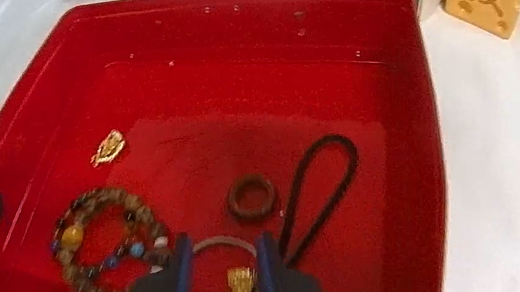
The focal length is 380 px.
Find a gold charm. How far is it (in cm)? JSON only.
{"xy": [112, 144], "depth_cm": 26.3}
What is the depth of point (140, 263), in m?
0.211
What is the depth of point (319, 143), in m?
0.225
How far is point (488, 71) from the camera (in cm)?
22.7
